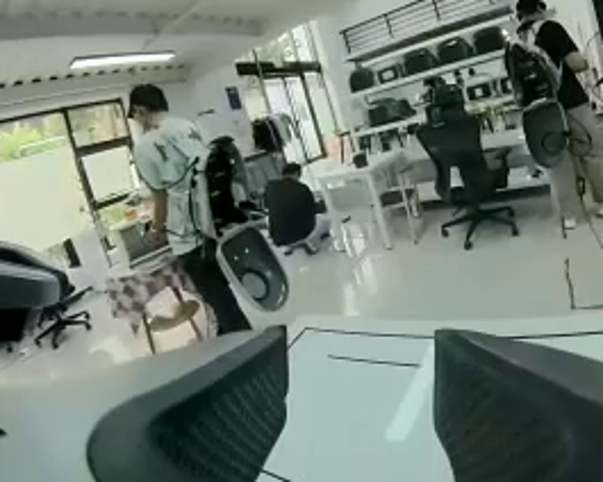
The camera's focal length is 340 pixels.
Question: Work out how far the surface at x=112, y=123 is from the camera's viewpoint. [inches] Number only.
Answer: 193.5

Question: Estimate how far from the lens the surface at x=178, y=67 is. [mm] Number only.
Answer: 4976

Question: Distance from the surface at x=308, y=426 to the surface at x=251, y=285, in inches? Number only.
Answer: 57.2

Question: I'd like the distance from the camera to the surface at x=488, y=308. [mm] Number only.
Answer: 1893

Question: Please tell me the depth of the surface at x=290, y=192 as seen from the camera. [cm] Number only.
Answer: 337.3

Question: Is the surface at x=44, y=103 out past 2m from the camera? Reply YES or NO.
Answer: YES.

